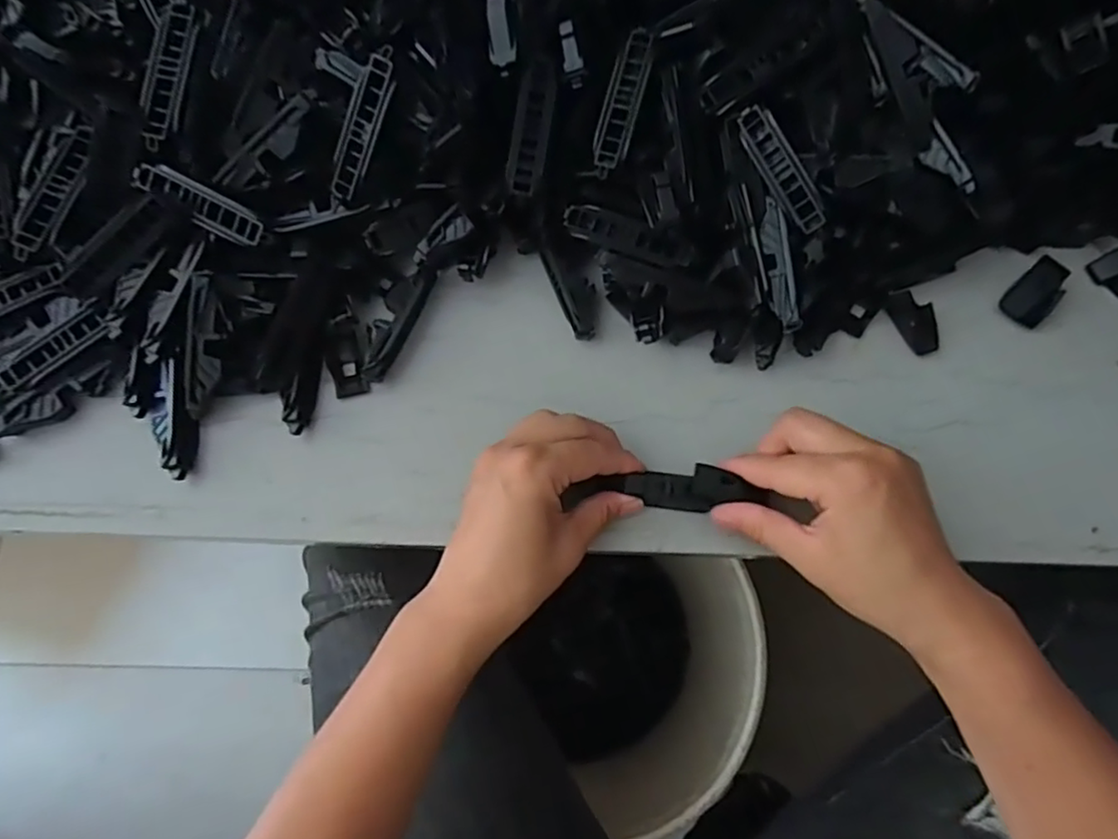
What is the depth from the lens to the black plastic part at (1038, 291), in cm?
37.4
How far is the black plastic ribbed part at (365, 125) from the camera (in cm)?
33.9
